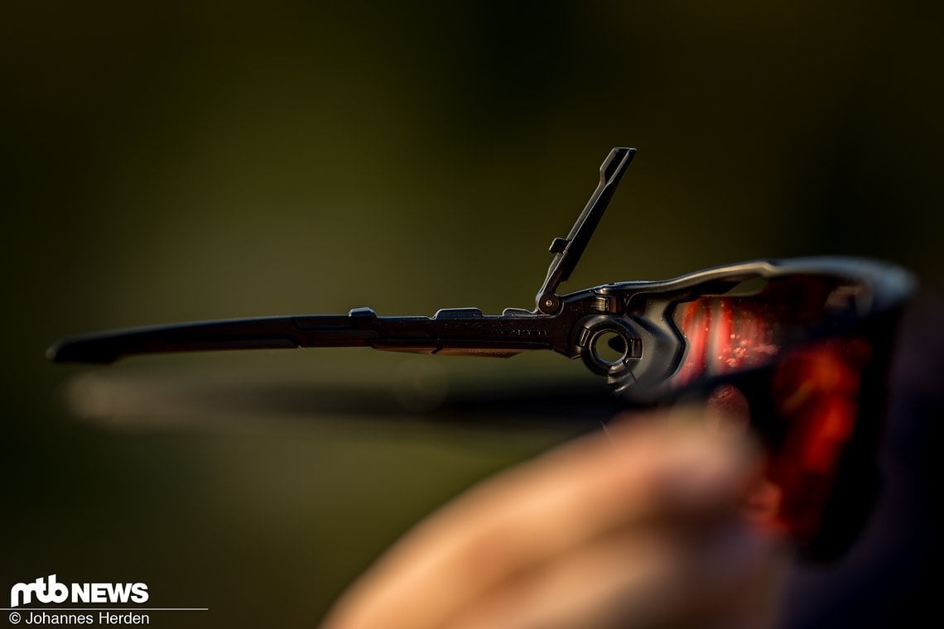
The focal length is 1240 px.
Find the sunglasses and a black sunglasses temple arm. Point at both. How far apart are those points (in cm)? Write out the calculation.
Sunglasses: at (662, 352), depth ≈ 24.4 cm
Black sunglasses temple arm: at (327, 333), depth ≈ 23.9 cm
Offset across the image ≈ 6.6 cm
Depth offset = 24.4 - 23.9 = 0.5 cm
Straight-line distance = sqrt(offset across the image^2 + depth offset^2) = sqrt(6.6^2 + 0.5^2) = 6.6 cm
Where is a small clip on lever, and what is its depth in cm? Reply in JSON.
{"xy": [580, 230], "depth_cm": 24.6}
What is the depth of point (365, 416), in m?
0.233
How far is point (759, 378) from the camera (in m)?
0.238
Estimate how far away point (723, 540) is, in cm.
25.8
